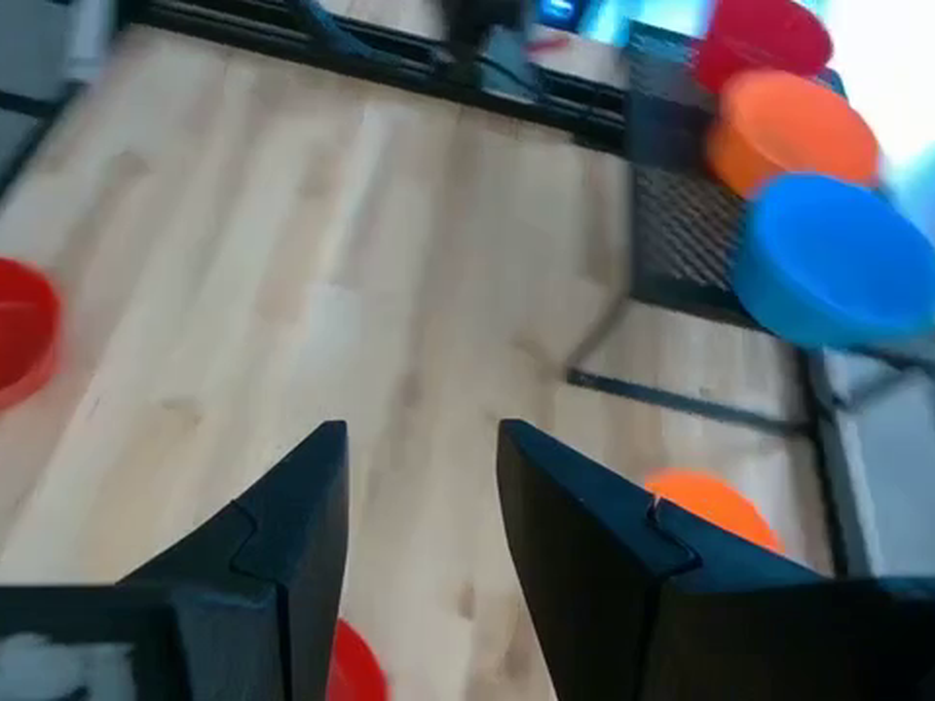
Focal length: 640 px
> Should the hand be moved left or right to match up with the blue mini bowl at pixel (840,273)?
Right!
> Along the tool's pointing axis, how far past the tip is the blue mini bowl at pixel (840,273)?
That'd be 320 millimeters.
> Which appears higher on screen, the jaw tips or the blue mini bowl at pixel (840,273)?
In the 2D image, the blue mini bowl at pixel (840,273) appears higher than the jaw tips.
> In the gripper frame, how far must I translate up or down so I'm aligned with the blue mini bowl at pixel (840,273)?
The gripper should go 48 millimeters down.
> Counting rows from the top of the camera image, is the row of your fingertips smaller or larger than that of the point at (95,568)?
The row number is smaller for the fingertips.
